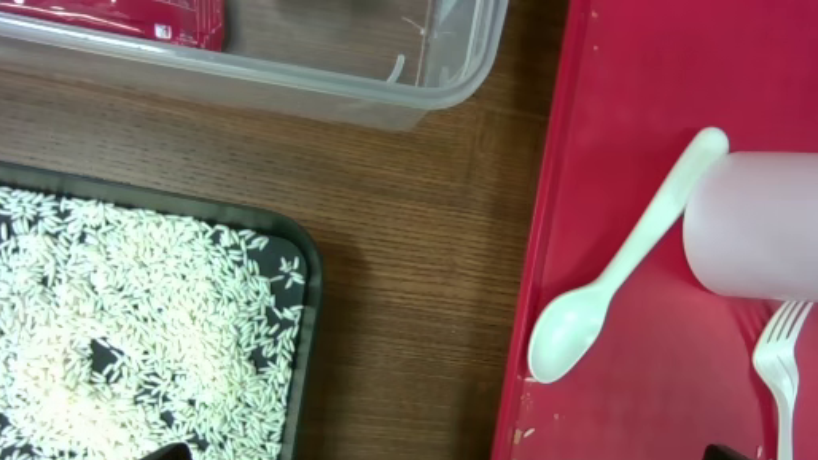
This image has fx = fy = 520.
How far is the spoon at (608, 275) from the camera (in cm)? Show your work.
Actual size ~ 15.8 cm
Edge pixels: (531, 372), (723, 132)
Apparent size = sqrt((723 - 531)**2 + (372 - 132)**2) = 307 px
Depth = focal length * actual size / apparent size = 520 * 15.8 / 307 = 26.8 cm
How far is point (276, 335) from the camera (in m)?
0.240
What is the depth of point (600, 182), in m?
0.263
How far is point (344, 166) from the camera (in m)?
0.242
